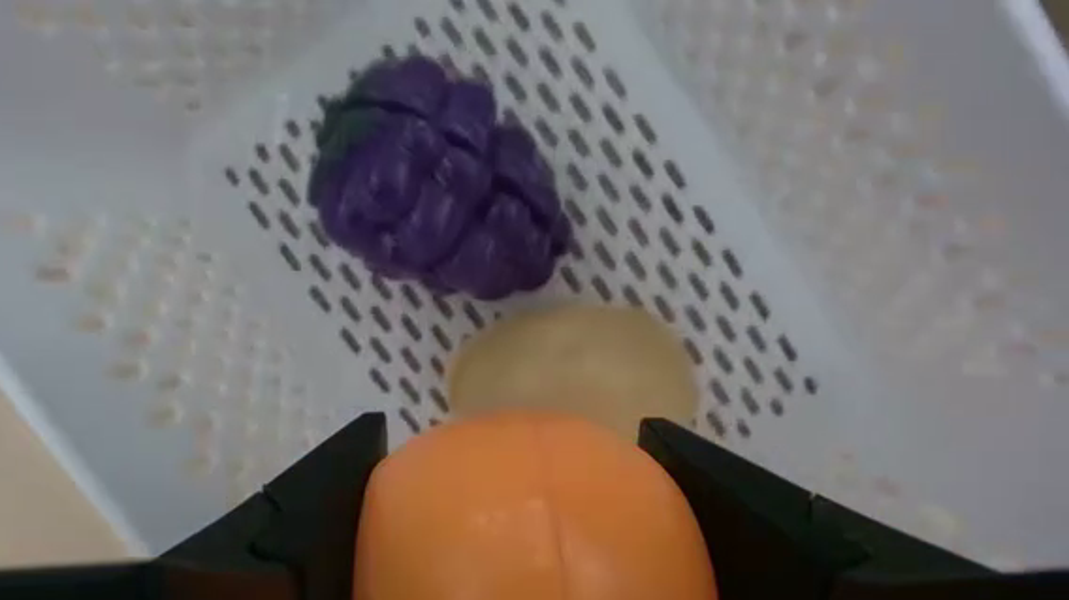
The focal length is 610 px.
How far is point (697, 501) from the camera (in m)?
0.086
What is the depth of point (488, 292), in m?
0.143
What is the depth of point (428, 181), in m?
0.126
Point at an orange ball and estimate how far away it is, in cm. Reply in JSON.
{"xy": [535, 574], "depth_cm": 7.1}
